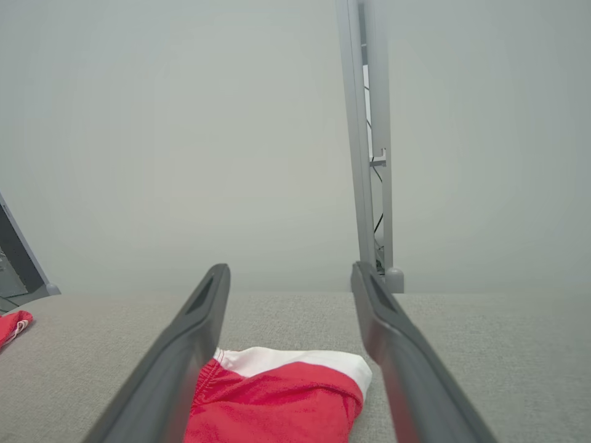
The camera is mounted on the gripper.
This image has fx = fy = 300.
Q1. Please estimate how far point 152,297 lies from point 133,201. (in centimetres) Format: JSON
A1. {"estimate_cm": 36.9}

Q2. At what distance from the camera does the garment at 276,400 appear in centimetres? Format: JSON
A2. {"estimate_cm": 20.9}

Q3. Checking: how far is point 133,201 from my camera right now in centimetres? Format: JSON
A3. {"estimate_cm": 75.8}

